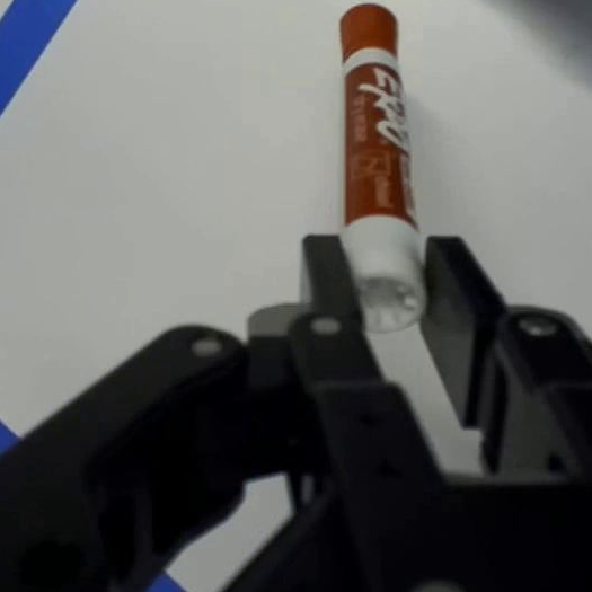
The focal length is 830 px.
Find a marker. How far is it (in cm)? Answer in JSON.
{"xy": [382, 231], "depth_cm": 17.1}
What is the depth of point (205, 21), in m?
0.307
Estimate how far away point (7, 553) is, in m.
0.083
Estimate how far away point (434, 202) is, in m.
0.282
